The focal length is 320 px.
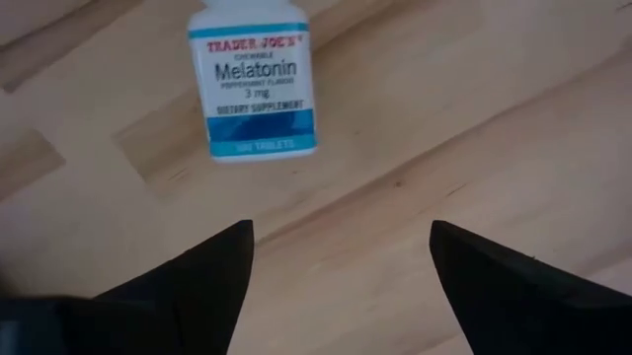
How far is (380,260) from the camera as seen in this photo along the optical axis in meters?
0.204

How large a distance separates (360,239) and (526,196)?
106 mm

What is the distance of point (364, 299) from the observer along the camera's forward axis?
0.213 m

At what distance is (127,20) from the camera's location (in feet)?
0.497

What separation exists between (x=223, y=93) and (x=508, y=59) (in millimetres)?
148

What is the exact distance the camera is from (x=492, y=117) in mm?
179

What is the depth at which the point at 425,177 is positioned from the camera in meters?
0.188

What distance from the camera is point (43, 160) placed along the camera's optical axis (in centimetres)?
17.0

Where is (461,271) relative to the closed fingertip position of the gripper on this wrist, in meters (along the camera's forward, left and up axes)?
(-0.022, -0.029, -0.006)

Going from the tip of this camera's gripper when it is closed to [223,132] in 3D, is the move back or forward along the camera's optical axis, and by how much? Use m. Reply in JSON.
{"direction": "forward", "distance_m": 0.025}

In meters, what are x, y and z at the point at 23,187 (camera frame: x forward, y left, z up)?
(0.174, 0.163, -0.004)

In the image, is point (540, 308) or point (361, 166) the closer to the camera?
point (540, 308)

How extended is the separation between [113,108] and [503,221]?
23.5cm

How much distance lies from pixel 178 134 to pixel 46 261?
0.116 meters

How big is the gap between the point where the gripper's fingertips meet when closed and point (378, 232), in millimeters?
93

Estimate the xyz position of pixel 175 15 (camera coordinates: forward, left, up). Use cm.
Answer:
(15.2, 6.9, 8.0)

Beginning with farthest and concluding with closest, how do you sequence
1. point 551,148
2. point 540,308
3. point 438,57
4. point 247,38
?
point 551,148
point 438,57
point 247,38
point 540,308

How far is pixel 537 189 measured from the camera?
0.195 meters

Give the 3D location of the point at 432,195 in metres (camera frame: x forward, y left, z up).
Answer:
(0.192, -0.068, -0.009)

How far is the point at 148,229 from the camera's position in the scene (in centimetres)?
18.7

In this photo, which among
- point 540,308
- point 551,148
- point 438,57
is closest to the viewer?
point 540,308

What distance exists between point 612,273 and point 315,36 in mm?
255

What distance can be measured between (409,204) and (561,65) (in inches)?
4.37

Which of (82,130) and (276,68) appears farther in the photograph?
(82,130)

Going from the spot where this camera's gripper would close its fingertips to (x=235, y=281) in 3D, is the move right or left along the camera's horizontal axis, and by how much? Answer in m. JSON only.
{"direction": "left", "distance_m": 0.032}

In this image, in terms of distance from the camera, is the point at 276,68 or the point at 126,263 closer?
the point at 276,68

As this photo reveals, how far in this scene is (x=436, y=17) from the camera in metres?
0.160
